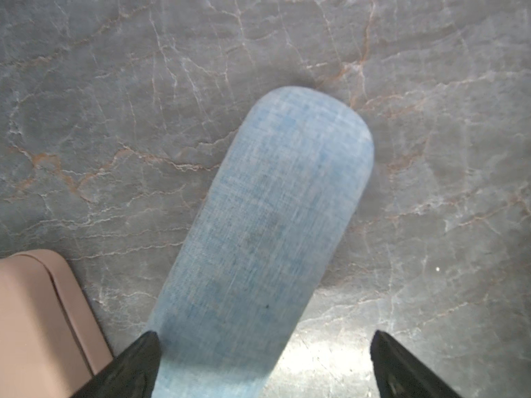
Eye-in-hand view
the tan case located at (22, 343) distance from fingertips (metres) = 0.112
